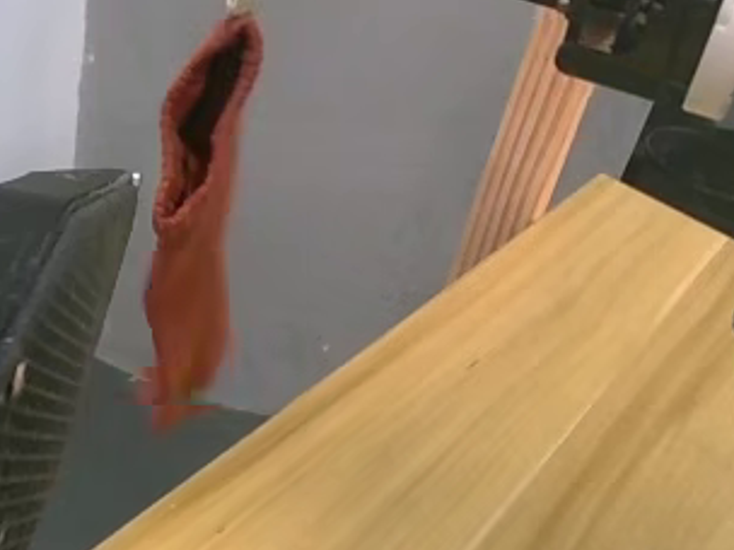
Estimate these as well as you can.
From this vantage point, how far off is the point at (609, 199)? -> 25.2 inches
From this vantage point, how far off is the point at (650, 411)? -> 18.0 inches
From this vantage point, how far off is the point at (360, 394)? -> 18.0 inches
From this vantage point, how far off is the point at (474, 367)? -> 18.9 inches
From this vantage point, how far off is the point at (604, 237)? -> 23.7 inches
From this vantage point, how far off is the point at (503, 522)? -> 15.7 inches
